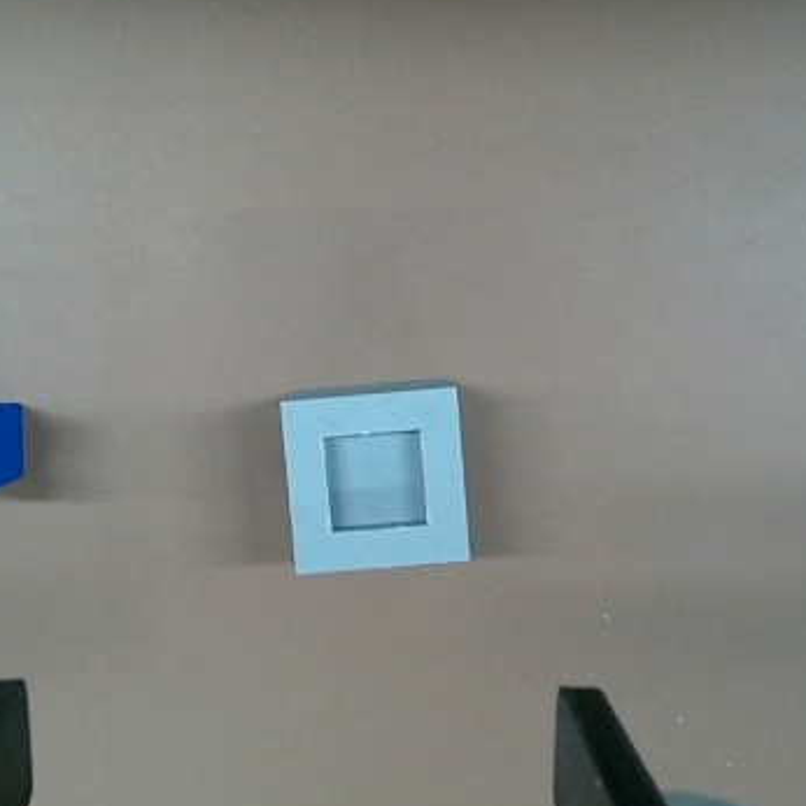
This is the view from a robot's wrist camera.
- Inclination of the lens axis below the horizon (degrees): 84
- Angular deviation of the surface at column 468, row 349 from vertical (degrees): 90
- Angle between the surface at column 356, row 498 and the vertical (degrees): 88
